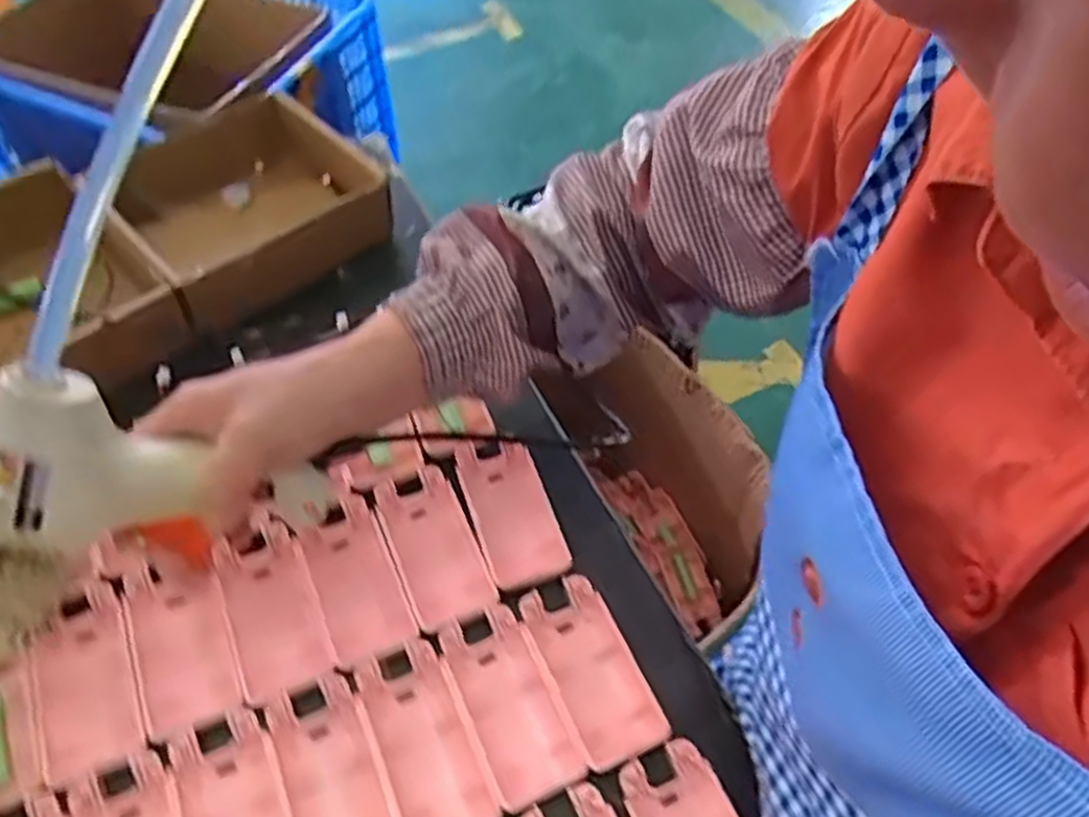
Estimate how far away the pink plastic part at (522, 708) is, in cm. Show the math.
Opposite edges: (494, 607), (568, 785)
True size ≈ 9.5 cm
Apparent size = √((568 - 494)² + (785 - 607)²) = 193 px
Focal length ≈ 830 px
Distance from the camera = focal length × true size / apparent size = 830 × 9.5 / 193 = 40.9 cm
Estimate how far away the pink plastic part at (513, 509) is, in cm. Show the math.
Opposite edges: (472, 446), (525, 586)
True size ≈ 8.5 cm
Apparent size = √((525 - 472)² + (586 - 446)²) = 150 px
Distance from the camera = focal length × true size / apparent size = 830 × 8.5 / 150 = 47.0 cm
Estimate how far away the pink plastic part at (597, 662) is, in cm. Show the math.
Opposite edges: (565, 577), (650, 748)
True size ≈ 9.7 cm
Apparent size = √((650 - 565)² + (748 - 577)²) = 191 px
Distance from the camera = focal length × true size / apparent size = 830 × 9.7 / 191 = 42.2 cm
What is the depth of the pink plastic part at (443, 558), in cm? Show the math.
Opposite edges: (423, 467), (481, 611)
True size ≈ 8.6 cm
Apparent size = √((481 - 423)² + (611 - 467)²) = 155 px
Distance from the camera = focal length × true size / apparent size = 830 × 8.6 / 155 = 46.1 cm
